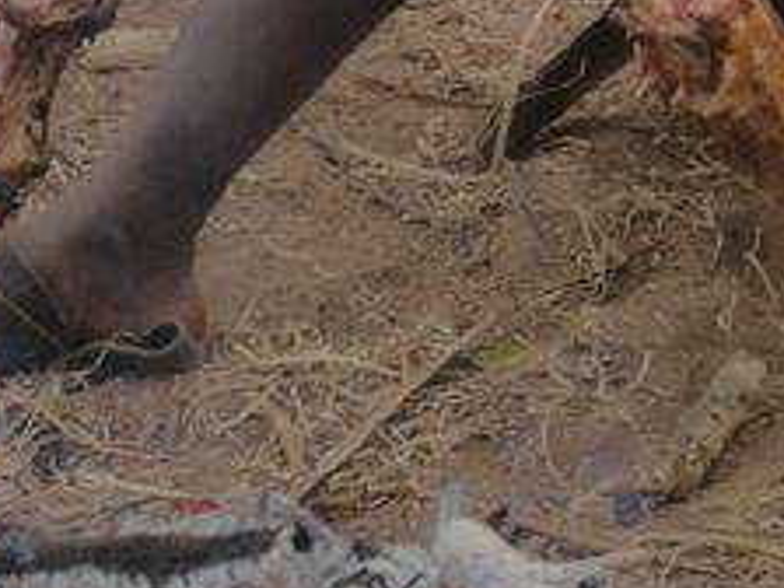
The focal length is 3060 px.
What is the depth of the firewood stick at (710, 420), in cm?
290.4
